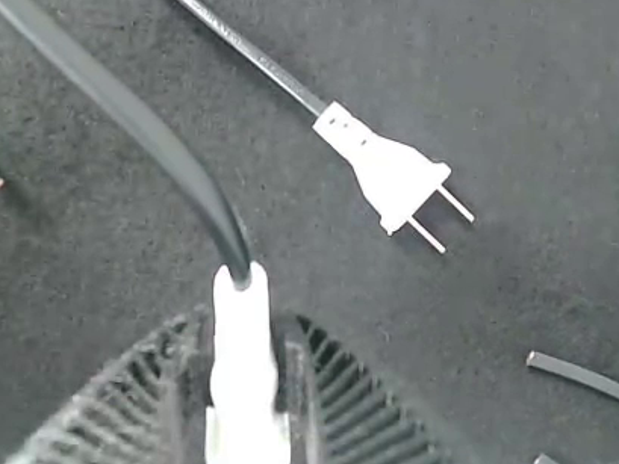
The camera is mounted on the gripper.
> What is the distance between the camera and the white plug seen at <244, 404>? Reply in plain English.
It's about 11.4 cm away.
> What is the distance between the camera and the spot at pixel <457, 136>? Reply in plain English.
It's about 20.4 cm away.
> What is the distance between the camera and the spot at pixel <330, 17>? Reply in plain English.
It's about 20.8 cm away.
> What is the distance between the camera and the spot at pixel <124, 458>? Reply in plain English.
It's about 9.0 cm away.
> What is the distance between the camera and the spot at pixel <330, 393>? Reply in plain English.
It's about 10.5 cm away.
